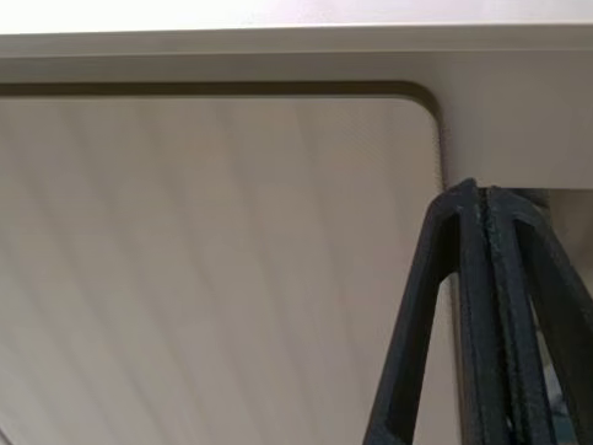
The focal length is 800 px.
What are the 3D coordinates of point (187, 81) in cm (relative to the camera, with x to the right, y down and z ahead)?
(-5.5, -7.4, 43.8)

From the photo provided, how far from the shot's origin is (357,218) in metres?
0.466

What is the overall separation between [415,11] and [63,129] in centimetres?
20.9

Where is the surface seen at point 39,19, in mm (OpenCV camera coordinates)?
(-133, -107, 450)

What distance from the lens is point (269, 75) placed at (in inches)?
16.60

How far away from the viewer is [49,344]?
624 millimetres

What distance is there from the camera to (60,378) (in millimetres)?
654

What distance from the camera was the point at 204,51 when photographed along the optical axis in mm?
418

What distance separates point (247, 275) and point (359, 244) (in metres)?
0.083

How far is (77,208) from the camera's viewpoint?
513 mm

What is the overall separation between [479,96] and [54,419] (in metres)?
0.479

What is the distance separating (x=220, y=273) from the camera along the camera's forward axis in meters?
0.525

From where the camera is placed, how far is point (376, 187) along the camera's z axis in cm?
44.6

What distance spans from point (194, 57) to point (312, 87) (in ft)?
0.204

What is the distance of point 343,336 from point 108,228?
6.52 inches

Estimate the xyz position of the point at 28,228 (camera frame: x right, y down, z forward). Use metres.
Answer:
(-0.166, 0.004, 0.537)

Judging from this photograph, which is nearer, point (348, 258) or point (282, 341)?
point (348, 258)

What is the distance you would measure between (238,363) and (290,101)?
23.9cm

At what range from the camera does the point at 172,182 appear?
0.479 metres
